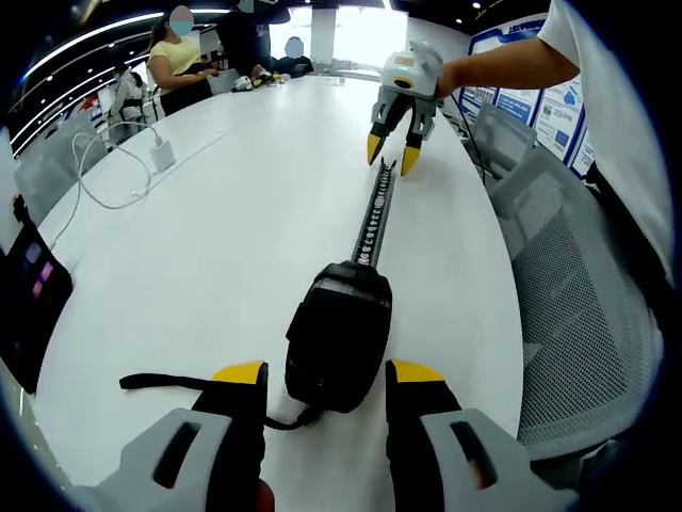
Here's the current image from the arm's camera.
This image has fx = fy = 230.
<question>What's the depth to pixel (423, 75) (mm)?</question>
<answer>It's roughly 190 millimeters from the lens.</answer>
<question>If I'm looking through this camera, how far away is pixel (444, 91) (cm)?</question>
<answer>23.2 centimeters.</answer>
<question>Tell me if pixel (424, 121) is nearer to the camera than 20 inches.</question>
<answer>yes</answer>
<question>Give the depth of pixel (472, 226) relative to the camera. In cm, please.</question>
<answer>Somewhere near 28.0 centimeters.</answer>
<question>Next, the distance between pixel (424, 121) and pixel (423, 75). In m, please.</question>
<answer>Looks like 0.087 meters.</answer>
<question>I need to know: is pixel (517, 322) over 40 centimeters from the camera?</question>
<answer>no</answer>
